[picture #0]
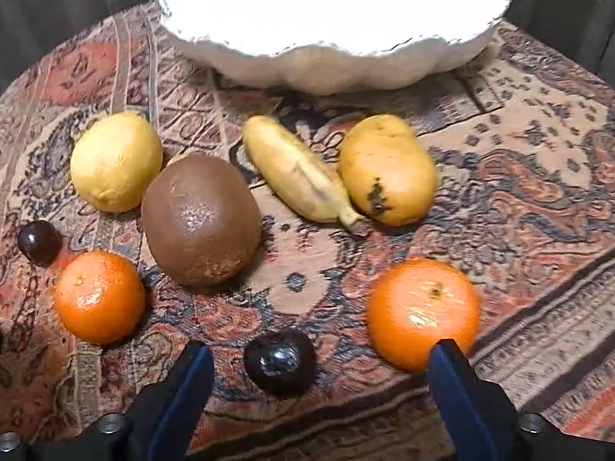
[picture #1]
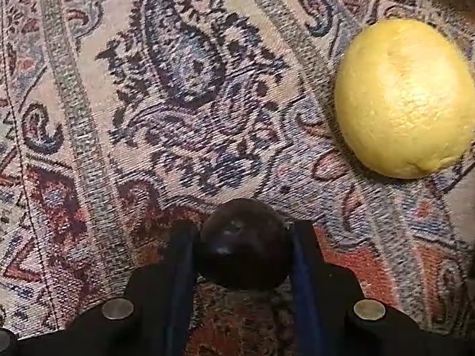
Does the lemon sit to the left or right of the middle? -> right
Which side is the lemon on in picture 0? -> left
